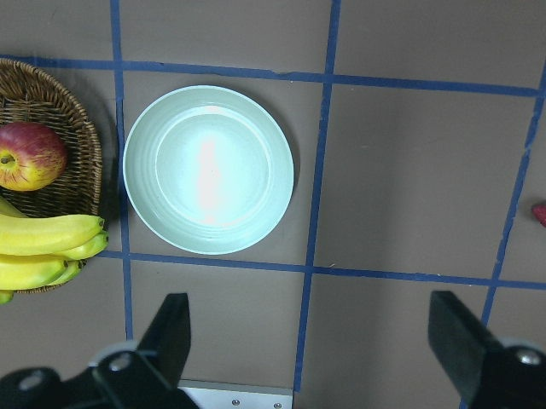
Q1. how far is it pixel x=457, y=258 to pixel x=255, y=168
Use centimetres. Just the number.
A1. 28.1

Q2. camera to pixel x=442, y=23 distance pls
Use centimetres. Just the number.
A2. 42.9

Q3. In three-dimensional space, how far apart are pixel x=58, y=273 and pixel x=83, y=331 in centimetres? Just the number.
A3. 16.0

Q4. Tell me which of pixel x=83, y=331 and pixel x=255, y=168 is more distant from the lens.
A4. pixel x=83, y=331

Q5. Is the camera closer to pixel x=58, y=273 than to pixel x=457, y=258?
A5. Yes

